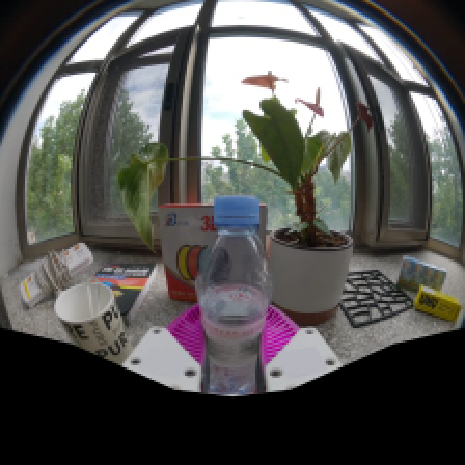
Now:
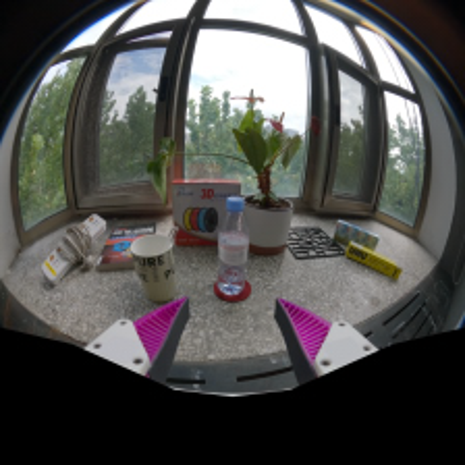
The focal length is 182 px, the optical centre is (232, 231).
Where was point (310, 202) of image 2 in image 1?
[363, 236]
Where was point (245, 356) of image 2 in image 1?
out of view
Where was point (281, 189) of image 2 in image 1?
[327, 222]
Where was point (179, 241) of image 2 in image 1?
[173, 294]
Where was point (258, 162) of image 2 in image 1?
[292, 166]
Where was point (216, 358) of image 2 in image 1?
out of view
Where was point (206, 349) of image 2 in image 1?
out of view
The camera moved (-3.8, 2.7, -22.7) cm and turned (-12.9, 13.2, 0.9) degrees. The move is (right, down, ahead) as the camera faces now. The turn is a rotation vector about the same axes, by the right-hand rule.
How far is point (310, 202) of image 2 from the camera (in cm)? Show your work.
Same point in image 1: (363, 236)
Lens distortion: too large to triangulate
Depth by eye ≈ 96.6 cm
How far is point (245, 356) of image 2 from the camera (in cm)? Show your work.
Same point in image 1: out of view, so can't triangulate
Depth by eye ≈ 26.1 cm
